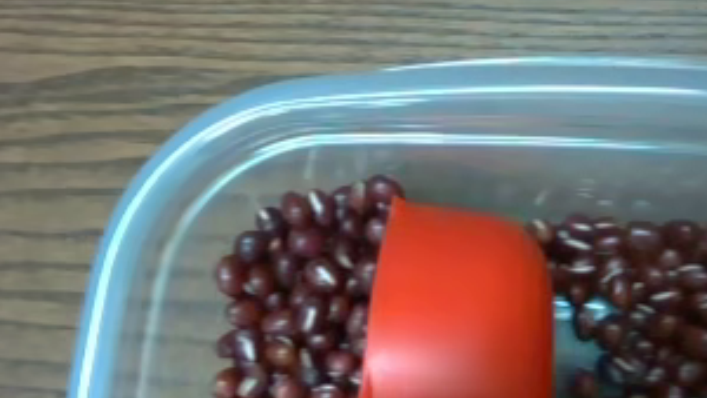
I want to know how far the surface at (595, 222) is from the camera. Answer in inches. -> Along the camera's viewing axis, the surface at (595, 222) is 6.2 inches out.
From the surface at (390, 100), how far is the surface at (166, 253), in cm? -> The surface at (390, 100) and the surface at (166, 253) sit about 4.6 centimetres from each other.
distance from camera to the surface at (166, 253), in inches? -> The camera sees the surface at (166, 253) at a depth of 5.1 inches.
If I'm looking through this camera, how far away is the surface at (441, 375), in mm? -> Seen from the camera, the surface at (441, 375) lies at a depth of 120 millimetres.
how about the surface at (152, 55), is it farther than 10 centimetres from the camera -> yes
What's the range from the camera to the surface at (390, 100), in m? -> In camera coordinates, the surface at (390, 100) has a depth of 0.119 metres.
